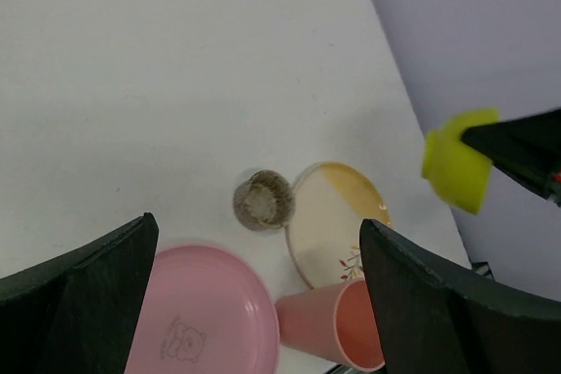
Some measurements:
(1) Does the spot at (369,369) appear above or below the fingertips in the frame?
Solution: below
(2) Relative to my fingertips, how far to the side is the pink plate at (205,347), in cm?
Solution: left: 6.5cm
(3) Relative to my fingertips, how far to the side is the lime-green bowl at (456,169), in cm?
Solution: right: 18.3cm
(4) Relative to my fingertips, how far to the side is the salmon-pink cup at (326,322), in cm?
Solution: right: 5.7cm
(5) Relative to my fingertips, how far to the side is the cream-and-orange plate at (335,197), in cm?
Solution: right: 9.6cm
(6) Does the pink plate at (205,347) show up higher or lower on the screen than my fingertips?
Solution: lower
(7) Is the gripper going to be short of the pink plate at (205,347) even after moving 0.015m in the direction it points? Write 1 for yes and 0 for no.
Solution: 1
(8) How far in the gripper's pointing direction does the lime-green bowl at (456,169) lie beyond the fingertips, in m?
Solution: 0.164m
